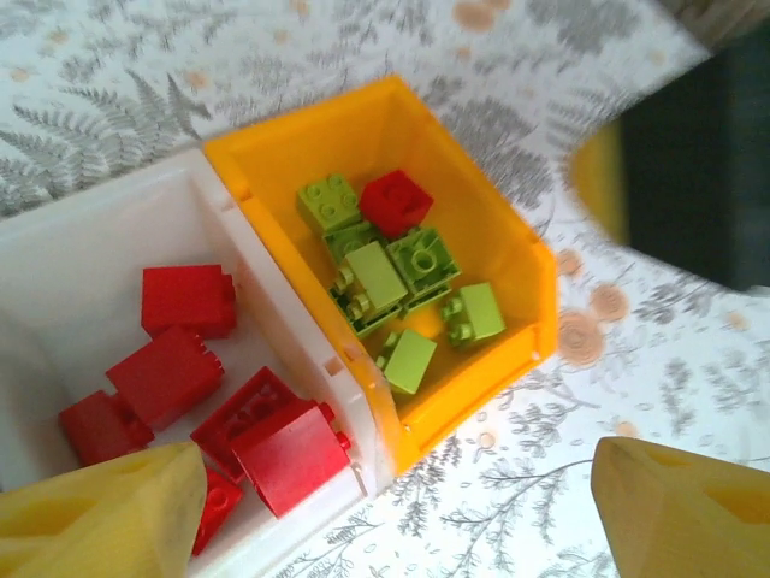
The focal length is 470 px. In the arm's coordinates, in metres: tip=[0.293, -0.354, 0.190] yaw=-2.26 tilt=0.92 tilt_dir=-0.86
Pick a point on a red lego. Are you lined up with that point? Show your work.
Red lego: at (190, 298)
Going straight down, the gripper lands at: (333, 491)
Offset right in the image ≈ -0.074 m
Offset up in the image ≈ 0.090 m
Image right, in the arm's axes = (cos(yaw), sin(yaw)) = (cos(-2.26), sin(-2.26)) = (-0.636, -0.772)
Image up, in the arm's axes = (-sin(yaw), cos(yaw)) = (0.772, -0.636)
Move = offset right · image right + offset up · image up = -0.074 · (-0.636, -0.772) + 0.090 · (0.772, -0.636) = (0.117, 0.000) m
Target = tip + move = (0.293, -0.354) + (0.117, 0.000) = (0.410, -0.354) m
Distance to move = √(0.117² + 0.000²) = 0.117 m
Lined up (within 0.02 m)? 0.117 ≥ 0.02, so no
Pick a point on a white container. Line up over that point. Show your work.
White container: at (76, 253)
Going straight down, the gripper lands at: (333, 491)
Offset right in the image ≈ -0.123 m
Offset up in the image ≈ 0.099 m
Image right, in the arm's axes = (cos(yaw), sin(yaw)) = (cos(-2.26), sin(-2.26)) = (-0.636, -0.772)
Image up, in the arm's axes = (-sin(yaw), cos(yaw)) = (0.772, -0.636)
Move = offset right · image right + offset up · image up = -0.123 · (-0.636, -0.772) + 0.099 · (0.772, -0.636) = (0.155, 0.032) m
Target = tip + move = (0.293, -0.354) + (0.155, 0.032) = (0.448, -0.322) m
Distance to move = √(0.155² + 0.032²) = 0.158 m
Lined up to begin with (within 0.02 m)? 0.158 ≥ 0.02, so no
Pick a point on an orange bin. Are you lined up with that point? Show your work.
Orange bin: at (373, 131)
Going straight down, the gripper lands at: (333, 491)
Offset right in the image ≈ 0.014 m
Offset up in the image ≈ 0.200 m
Image right, in the arm's axes = (cos(yaw), sin(yaw)) = (cos(-2.26), sin(-2.26)) = (-0.636, -0.772)
Image up, in the arm's axes = (-sin(yaw), cos(yaw)) = (0.772, -0.636)
Move = offset right · image right + offset up · image up = 0.014 · (-0.636, -0.772) + 0.200 · (0.772, -0.636) = (0.145, -0.138) m
Target = tip + move = (0.293, -0.354) + (0.145, -0.138) = (0.438, -0.492) m
Distance to move = √(0.145² + (-0.138)²) = 0.200 m
Lined up (within 0.02 m)? 0.200 ≥ 0.02, so no
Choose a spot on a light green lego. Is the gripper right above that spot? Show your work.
Light green lego: at (407, 352)
Going straight down, the gripper lands at: (333, 491)
Offset right in the image ≈ 0.036 m
Offset up in the image ≈ 0.069 m
Image right, in the arm's axes = (cos(yaw), sin(yaw)) = (cos(-2.26), sin(-2.26)) = (-0.636, -0.772)
Image up, in the arm's axes = (-sin(yaw), cos(yaw)) = (0.772, -0.636)
Move = offset right · image right + offset up · image up = 0.036 · (-0.636, -0.772) + 0.069 · (0.772, -0.636) = (0.030, -0.072) m
Target = tip + move = (0.293, -0.354) + (0.030, -0.072) = (0.323, -0.426) m
Distance to move = √(0.030² + (-0.072)²) = 0.078 m
Lined up (within 0.02 m)? 0.078 ≥ 0.02, so no
